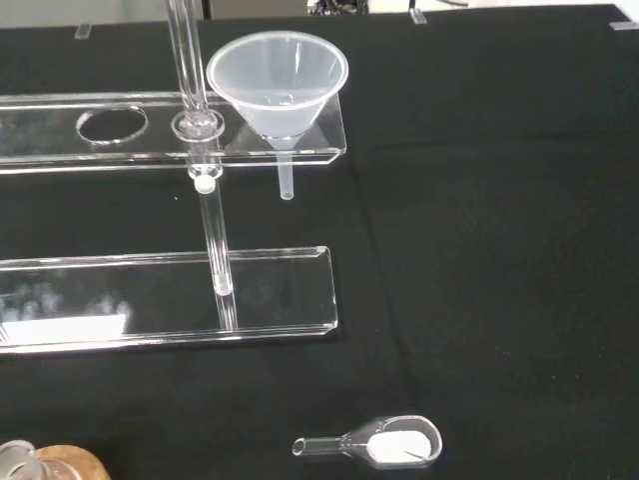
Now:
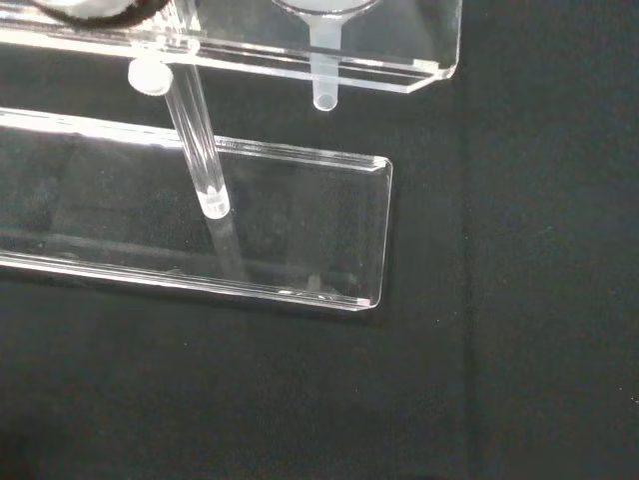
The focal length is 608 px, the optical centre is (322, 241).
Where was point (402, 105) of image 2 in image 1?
[328, 218]
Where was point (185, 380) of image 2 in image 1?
[223, 390]
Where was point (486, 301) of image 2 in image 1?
[403, 314]
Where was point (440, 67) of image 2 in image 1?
[339, 149]
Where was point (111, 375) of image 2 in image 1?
[174, 396]
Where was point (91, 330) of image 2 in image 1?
[155, 373]
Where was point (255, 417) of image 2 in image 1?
[273, 402]
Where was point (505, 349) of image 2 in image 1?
[421, 337]
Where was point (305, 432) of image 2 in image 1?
[307, 405]
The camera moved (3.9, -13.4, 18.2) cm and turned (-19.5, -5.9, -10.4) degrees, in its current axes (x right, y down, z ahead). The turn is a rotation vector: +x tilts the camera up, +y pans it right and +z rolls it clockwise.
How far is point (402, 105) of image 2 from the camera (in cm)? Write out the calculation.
Match in image 1: (328, 218)
Lens distortion: small
Without the rotation = (328, 218) rotated by (19.5, 5.9, 10.4) degrees = (418, 7)
Disparity in y = 7 - 105 = -98 px
Pixels from centre = 7 - 241 = -234 px
Depth = (focal length · move down - pixels from centre · move ahead) / disparity = (608 · (-13.4) - (-234) · 18.2) / (-98) = (-8147.2 - (-4258.8)) / (-98) = -3888.4 / (-98) = 39.7 cm
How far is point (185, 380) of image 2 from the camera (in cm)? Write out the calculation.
Match in image 1: (223, 390)
Lens distortion: small
Without the rotation = (223, 390) rotated by (19.5, 5.9, 10.4) degrees = (282, 166)
Disparity in y = 166 - 380 = -214 px
Pixels from centre = 166 - 241 = -75 px
Depth = (focal length · move down - pixels from centre · move ahead) / disparity = (608 · (-13.4) - (-75) · 18.2) / (-214) = (-8147.2 - (-1365)) / (-214) = -6782.2 / (-214) = 31.7 cm
